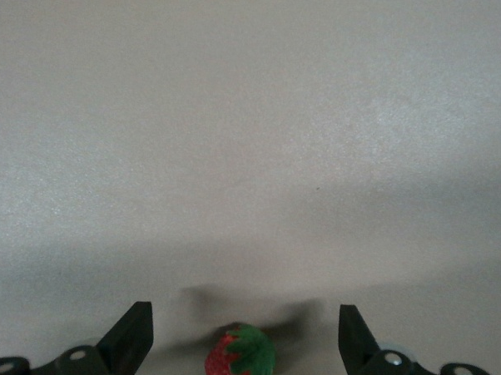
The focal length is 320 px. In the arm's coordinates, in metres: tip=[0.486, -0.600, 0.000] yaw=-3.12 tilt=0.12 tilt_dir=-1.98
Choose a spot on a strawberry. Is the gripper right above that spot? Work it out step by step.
Strawberry: at (240, 363)
Going straight down, the gripper lands at: (246, 323)
Error right in the picture ≈ -0.002 m
Error up in the picture ≈ -0.011 m
Picture right, in the arm's axes = (cos(yaw), sin(yaw)) = (cos(-3.12), sin(-3.12)) = (-1.000, -0.022)
Picture up, in the arm's axes = (-sin(yaw), cos(yaw)) = (0.022, -1.000)
Move = error right × picture right + error up × picture up = -0.002 × (-1.000, -0.022) + (-0.011) × (0.022, -1.000) = (0.002, 0.011) m
Target = tip + move = (0.486, -0.600) + (0.002, 0.011) = (0.488, -0.589) m
Distance to move = √(0.002² + 0.011²) = 0.011 m
Lined up (within 0.02 m)? 0.011 < 0.02, so yes
